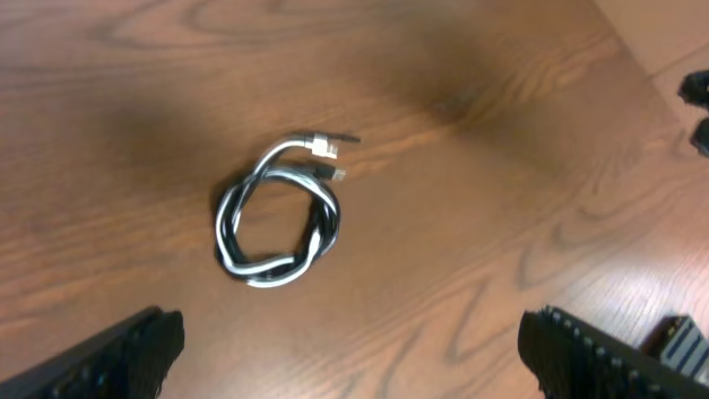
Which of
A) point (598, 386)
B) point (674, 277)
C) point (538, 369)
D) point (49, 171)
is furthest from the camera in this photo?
point (674, 277)

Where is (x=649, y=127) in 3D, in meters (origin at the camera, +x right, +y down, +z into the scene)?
(0.555, -0.136, 0.682)

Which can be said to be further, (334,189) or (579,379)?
(334,189)

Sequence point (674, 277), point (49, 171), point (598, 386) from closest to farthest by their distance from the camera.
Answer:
point (598, 386) < point (49, 171) < point (674, 277)

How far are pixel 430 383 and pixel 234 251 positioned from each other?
24.2 centimetres

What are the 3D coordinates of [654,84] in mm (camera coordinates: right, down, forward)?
(611, -235, 740)

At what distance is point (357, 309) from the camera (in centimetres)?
38.0

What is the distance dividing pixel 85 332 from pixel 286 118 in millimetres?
277

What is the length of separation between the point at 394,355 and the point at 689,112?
0.779m

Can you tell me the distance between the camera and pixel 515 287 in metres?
0.458

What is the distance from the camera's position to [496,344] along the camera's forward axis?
424mm

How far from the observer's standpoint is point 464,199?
47.4cm

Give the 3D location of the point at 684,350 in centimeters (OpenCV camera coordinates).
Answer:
(45.2, 20.7, 49.9)

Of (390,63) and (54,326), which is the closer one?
(54,326)

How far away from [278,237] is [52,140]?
0.223 meters

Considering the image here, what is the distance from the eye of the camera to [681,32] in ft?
2.228

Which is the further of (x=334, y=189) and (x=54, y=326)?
(x=334, y=189)

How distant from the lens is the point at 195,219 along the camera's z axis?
353 millimetres

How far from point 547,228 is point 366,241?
275mm

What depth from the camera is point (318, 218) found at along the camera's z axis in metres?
0.383

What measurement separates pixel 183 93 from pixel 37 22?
14.8 centimetres

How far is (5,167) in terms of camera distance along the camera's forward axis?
0.312 meters

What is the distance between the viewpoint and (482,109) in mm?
540
